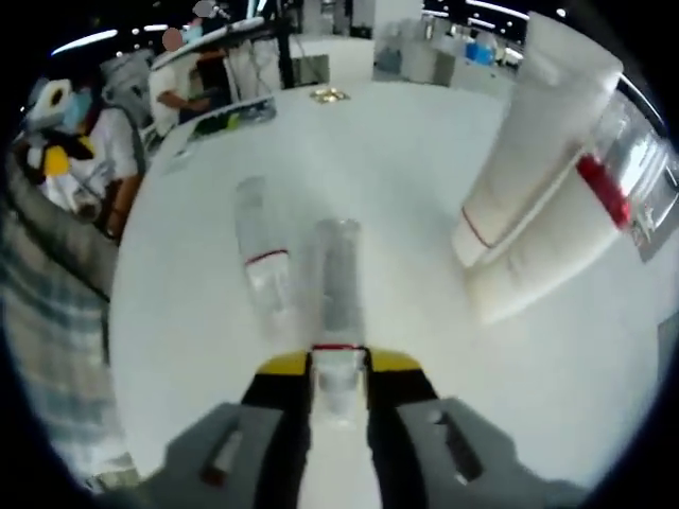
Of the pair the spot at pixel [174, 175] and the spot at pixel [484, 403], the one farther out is the spot at pixel [174, 175].
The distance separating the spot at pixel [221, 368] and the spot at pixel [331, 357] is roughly 3.2 in.
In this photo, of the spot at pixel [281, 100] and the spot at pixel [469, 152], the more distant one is the spot at pixel [281, 100].
